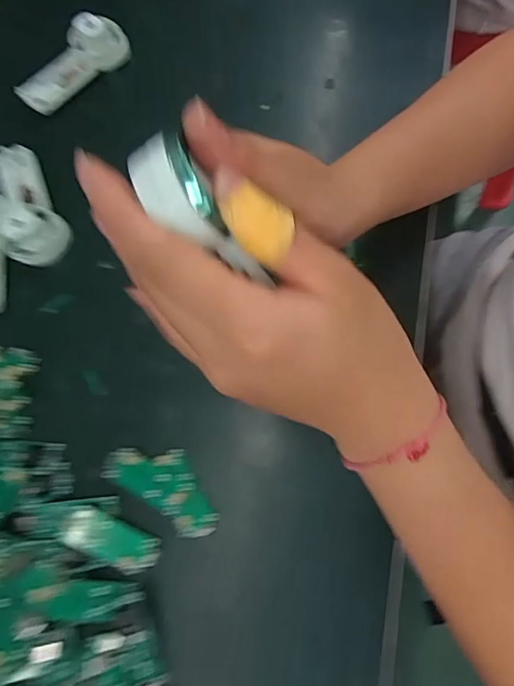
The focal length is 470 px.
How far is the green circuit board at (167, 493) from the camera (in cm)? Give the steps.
Opposite edges: (110, 452), (215, 531)
Physical size ≈ 7.8 cm
Size in pixels = √((215 − 110)² + (531 − 452)²) = 131 px
Distance = focal length × physical size ÷ size in pixels = 470 × 7.8 ÷ 131 = 28.0 cm
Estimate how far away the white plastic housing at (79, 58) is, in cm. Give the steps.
Opposite edges: (18, 98), (119, 26)
Physical size ≈ 9.8 cm
Size in pixels = √((119 − 18)² + (98 − 26)²) = 124 px
Distance = focal length × physical size ÷ size in pixels = 470 × 9.8 ÷ 124 = 37.1 cm
